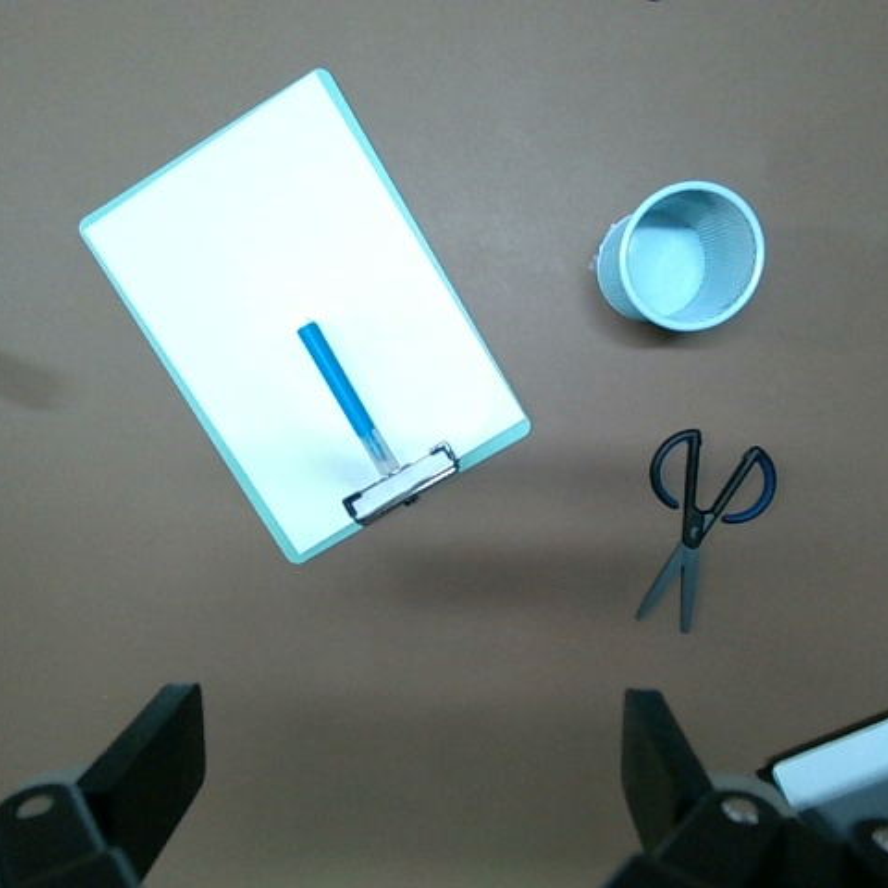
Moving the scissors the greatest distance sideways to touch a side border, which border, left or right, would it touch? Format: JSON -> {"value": "left"}
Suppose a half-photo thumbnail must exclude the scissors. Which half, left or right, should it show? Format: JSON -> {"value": "left"}
